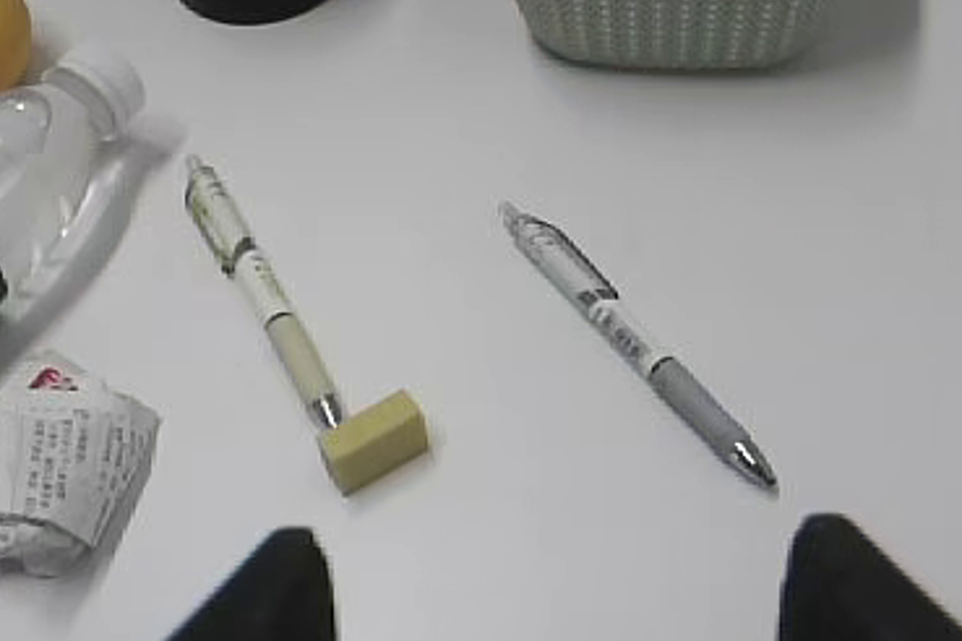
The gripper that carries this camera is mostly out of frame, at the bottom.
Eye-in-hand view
**How far do the arm's fingertips sit from the grey pen?**
Estimated at 299 millimeters.

